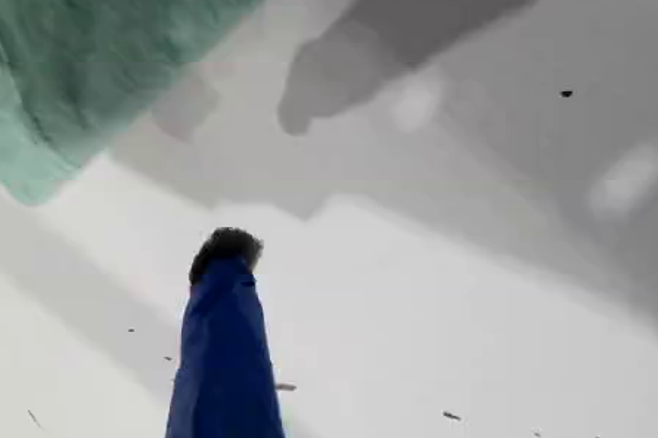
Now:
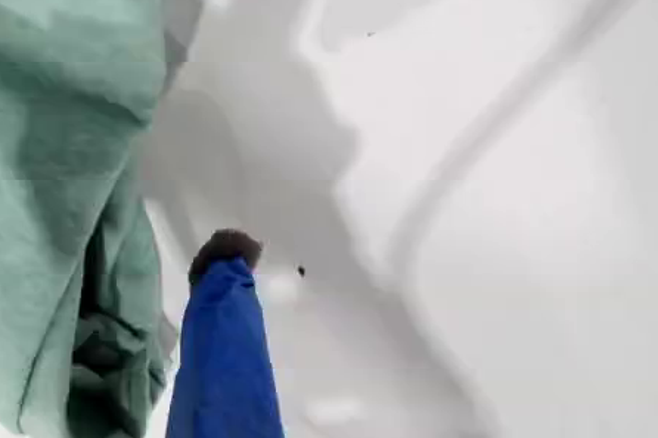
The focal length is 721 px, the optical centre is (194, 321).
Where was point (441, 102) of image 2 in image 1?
out of view
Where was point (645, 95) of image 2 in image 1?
out of view
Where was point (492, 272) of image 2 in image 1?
out of view
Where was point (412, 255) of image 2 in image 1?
out of view
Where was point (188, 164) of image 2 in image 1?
out of view
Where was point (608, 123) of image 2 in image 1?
out of view
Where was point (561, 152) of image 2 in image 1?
out of view
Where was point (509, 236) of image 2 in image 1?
out of view
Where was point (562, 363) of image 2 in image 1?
out of view
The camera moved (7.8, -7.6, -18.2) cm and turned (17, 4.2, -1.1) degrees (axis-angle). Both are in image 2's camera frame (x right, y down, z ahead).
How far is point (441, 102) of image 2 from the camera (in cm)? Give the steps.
In image 1: out of view, so can't triangulate
Estimated depth ≈ 22.1 cm
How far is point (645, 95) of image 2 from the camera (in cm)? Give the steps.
In image 1: out of view, so can't triangulate
Estimated depth ≈ 19.9 cm
